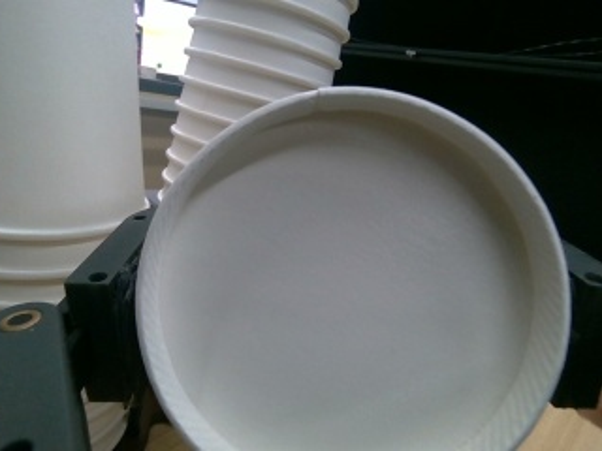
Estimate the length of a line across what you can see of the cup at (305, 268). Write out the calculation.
Physical size ≈ 7.5 cm
Edges: (140, 268), (565, 268)
Size in the image = 565 - 140 = 425 px
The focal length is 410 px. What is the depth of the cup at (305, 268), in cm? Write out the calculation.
Distance from the camera = focal length * physical size / size in the image = 410 * 7.5 / 425 = 7.2 cm
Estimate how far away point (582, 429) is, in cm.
31.2
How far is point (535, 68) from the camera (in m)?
0.921
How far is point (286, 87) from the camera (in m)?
0.202
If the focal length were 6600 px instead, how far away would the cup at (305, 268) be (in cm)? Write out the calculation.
Distance from the camera = focal length * physical size / size in the image = 6600 * 7.5 / 425 = 116.5 cm
